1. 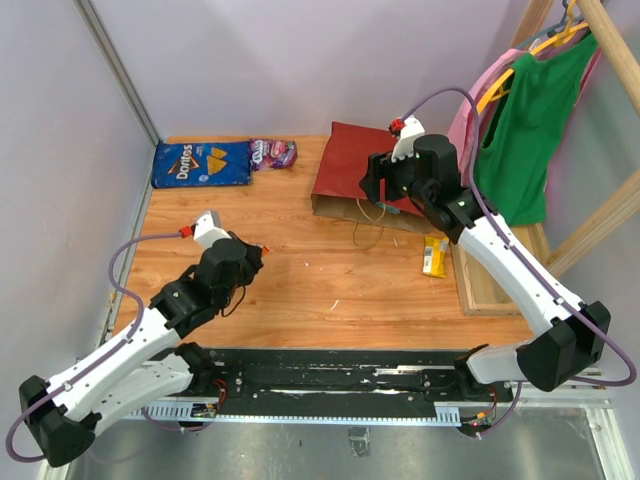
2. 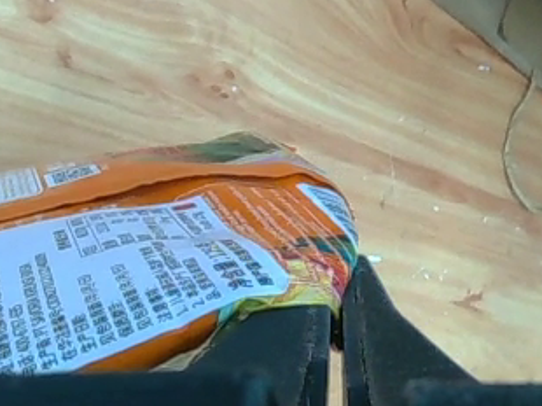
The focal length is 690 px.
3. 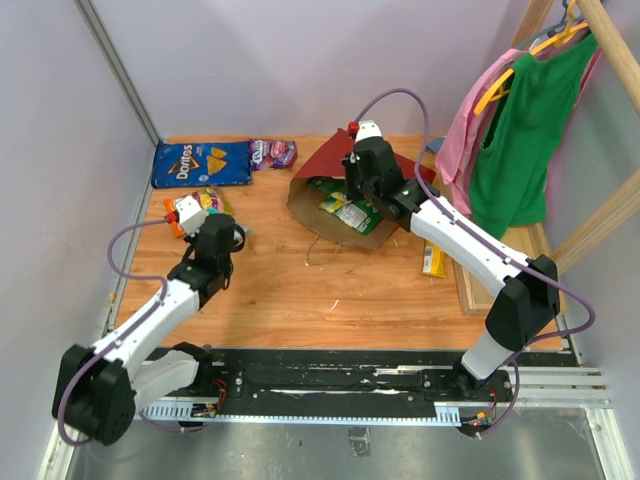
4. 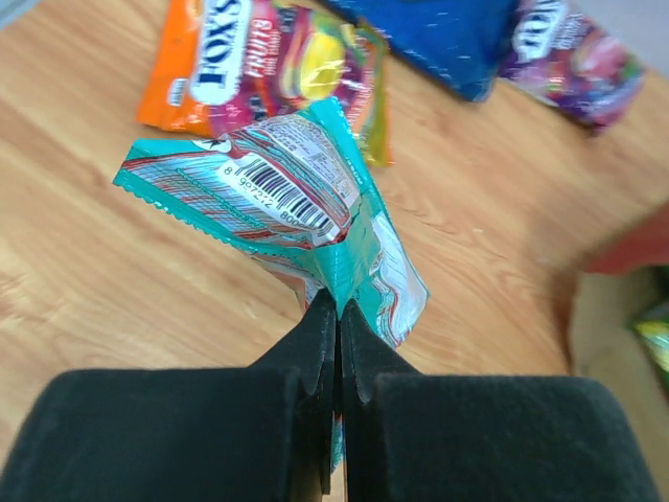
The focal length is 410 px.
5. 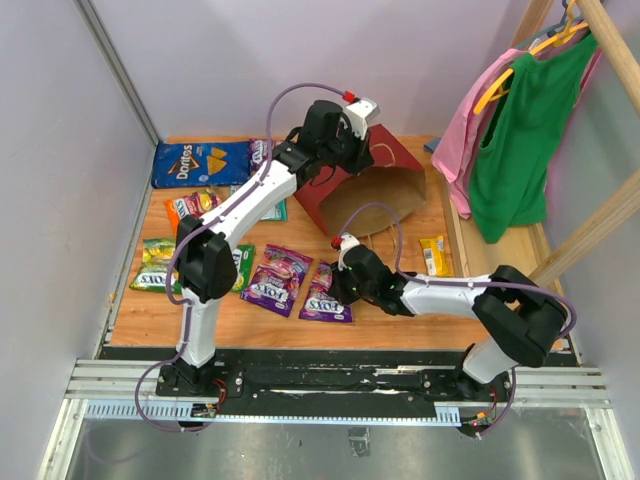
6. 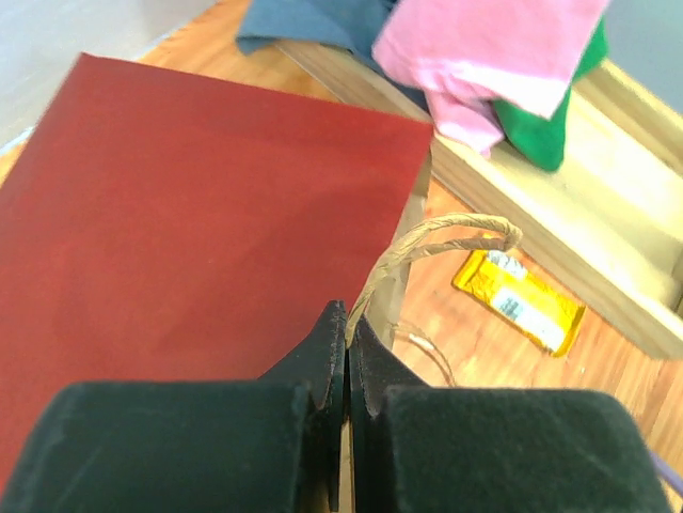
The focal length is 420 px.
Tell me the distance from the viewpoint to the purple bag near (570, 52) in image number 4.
about 377 millimetres
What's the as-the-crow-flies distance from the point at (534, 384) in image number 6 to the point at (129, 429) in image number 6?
about 438 millimetres
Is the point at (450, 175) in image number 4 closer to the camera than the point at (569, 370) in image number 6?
yes
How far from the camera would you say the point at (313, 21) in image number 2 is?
about 370 millimetres
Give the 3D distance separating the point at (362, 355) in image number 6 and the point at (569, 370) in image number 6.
about 401 millimetres
